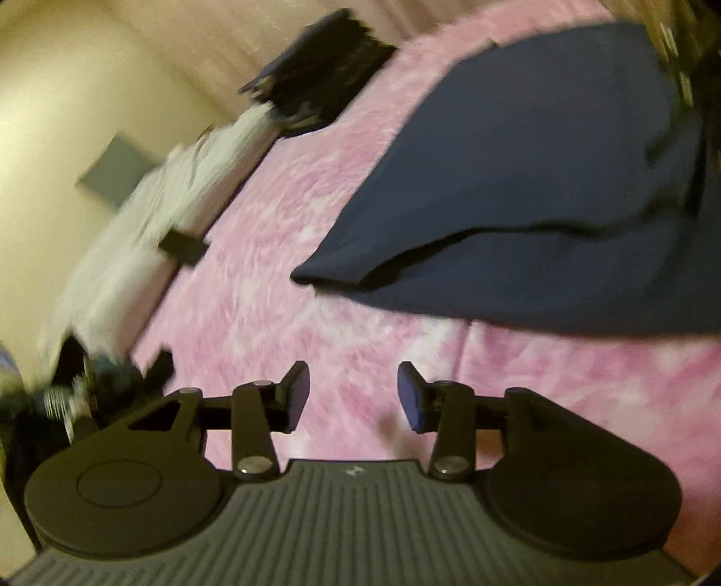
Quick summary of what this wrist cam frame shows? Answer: A black two-jaw gripper is open over a pink and white mottled bed cover, with dark navy fabric lying on it and more items blurred in the background.
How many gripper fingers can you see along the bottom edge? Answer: two
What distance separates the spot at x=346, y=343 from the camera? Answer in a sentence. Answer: Seen from the camera, the spot at x=346, y=343 lies at a depth of 9.0 inches.
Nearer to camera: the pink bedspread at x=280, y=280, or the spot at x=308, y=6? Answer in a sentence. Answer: Of the pink bedspread at x=280, y=280 and the spot at x=308, y=6, nearest the camera position is the pink bedspread at x=280, y=280.
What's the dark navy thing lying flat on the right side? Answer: a piece of folded fabric
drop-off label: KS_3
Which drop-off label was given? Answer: KS_3
